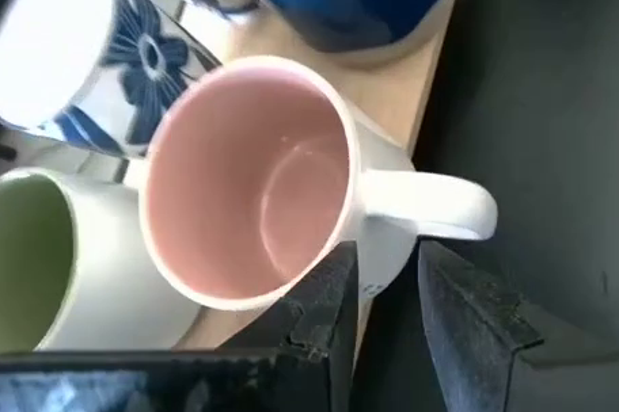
1. After turning the printed photo 360 degrees, which side of the pink-inside mug near (x=283, y=179) is the white mug near (x=56, y=286) on, right or left?
left
2. Shove the white mug near (x=56, y=286) toward the pink-inside mug near (x=283, y=179): does it go right or left in this picture?
right
3. Someone facing the camera is told to glance toward the patterned mug near (x=95, y=61). With 12 o'clock straight ahead, should they glance nearer 3 o'clock or 9 o'clock?
3 o'clock
4. Scanning the photo from top to bottom, do you reach the pink-inside mug near (x=283, y=179) before the white mug near (x=56, y=286)?
yes
